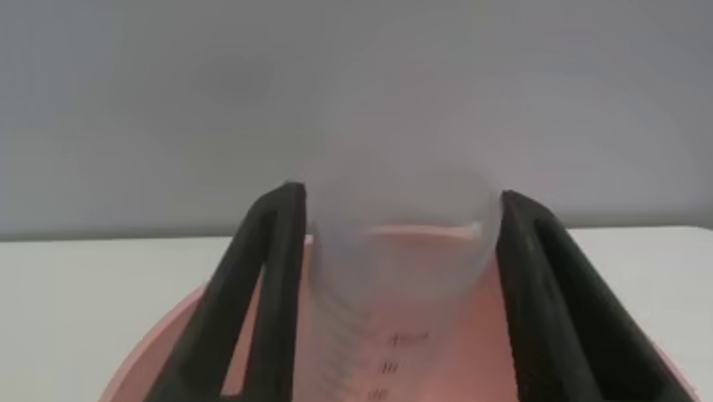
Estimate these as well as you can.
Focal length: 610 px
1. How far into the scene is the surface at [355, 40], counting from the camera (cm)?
Roughly 20.9cm.
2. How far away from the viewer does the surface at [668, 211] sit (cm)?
Roughly 27.6cm.
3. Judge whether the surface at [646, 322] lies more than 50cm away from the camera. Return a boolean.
False
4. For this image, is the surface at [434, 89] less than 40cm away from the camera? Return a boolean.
True
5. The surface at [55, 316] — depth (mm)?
Roughly 249mm.
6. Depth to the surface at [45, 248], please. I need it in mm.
Roughly 274mm.
